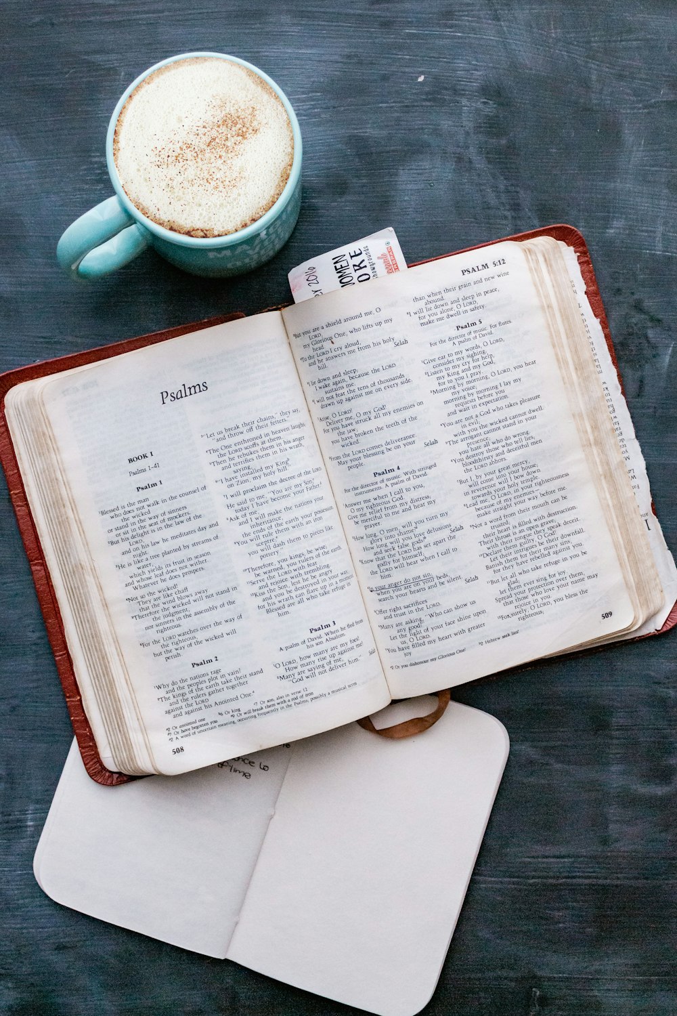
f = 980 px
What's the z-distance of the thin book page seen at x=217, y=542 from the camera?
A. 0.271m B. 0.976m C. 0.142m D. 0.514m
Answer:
D.
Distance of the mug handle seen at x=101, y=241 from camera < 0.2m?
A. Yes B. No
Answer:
B.
